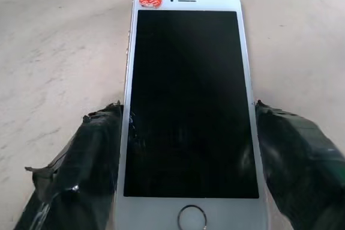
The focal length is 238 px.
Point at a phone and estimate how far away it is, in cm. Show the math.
Position in the image: (189, 103)
Opposite edges: (123, 113), (254, 113)
Span in pixels = 254 - 123 = 131 px
Physical span ~ 5.4 cm
Depth = focal length * physical span / span in pixels = 238 * 5.4 / 131 = 9.8 cm
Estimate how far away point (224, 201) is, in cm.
8.4
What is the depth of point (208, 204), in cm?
8.4
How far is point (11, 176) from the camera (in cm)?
9.3
